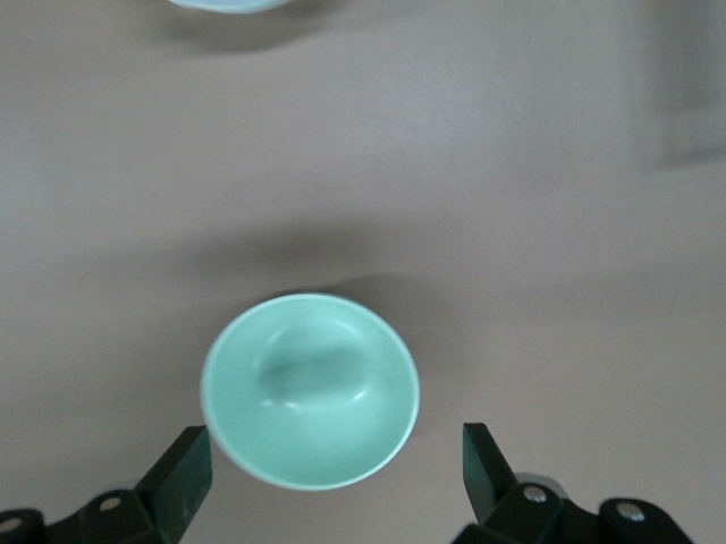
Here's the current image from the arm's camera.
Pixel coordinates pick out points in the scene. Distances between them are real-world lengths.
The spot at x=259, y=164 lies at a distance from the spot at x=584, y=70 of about 220 millimetres.
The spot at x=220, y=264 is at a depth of 307 millimetres.
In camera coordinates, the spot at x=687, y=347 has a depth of 321 millimetres.
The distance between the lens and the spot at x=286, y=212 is 300 millimetres.
